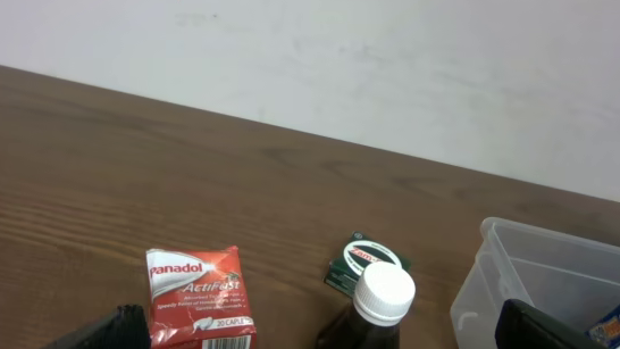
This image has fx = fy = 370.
Compute the lateral displacement of the white cap from the center of the fingertips. Answer: I'd say 1.5 inches to the right.
so is the red Panadol box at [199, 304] left of the tool tip or what
Answer yes or no. Answer: Yes.
How much does the wrist need to advance for the fingertips to be even with the white cap? Answer: 3.1 inches ahead.
how far ahead of the gripper tips is the red Panadol box along its axis Answer: 4.6 inches ahead.
